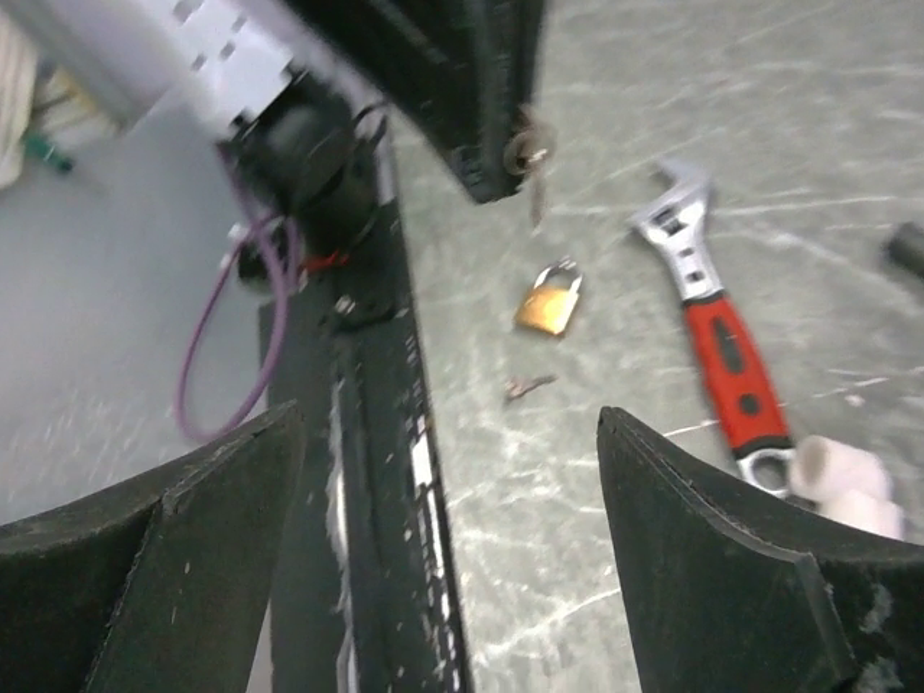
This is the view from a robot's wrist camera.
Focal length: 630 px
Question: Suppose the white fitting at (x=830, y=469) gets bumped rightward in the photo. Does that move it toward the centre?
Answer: no

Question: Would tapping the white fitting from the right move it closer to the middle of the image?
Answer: yes

